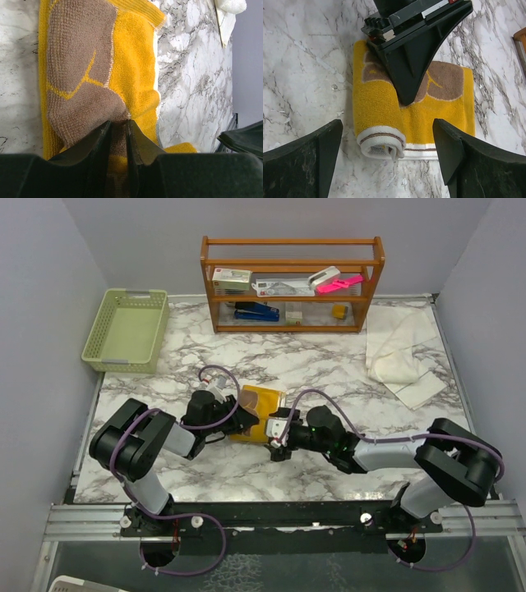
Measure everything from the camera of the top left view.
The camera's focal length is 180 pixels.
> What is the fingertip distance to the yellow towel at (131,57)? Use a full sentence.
The distance from the fingertips to the yellow towel at (131,57) is 0.056m.
